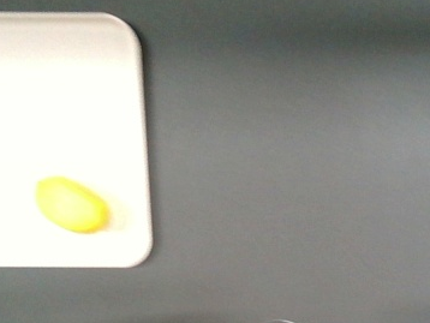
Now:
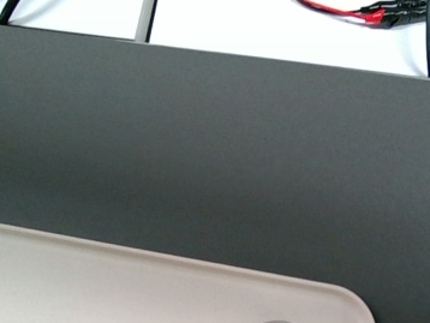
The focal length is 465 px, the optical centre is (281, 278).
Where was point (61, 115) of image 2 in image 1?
out of view
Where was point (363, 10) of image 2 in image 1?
out of view
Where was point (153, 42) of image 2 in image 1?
out of view
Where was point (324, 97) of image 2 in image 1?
out of view
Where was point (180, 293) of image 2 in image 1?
[11, 43]
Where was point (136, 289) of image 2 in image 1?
out of view
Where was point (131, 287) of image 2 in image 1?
out of view
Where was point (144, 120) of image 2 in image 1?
out of view
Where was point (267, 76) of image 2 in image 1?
out of view
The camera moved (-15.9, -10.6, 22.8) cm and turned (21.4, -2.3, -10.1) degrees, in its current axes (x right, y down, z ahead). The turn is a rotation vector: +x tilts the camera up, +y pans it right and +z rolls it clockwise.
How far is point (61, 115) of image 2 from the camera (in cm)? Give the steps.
In image 1: out of view, so can't triangulate
Depth by eye: about 34.6 cm
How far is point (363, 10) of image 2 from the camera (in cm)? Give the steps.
In image 1: out of view, so can't triangulate
Depth by eye: about 36.2 cm
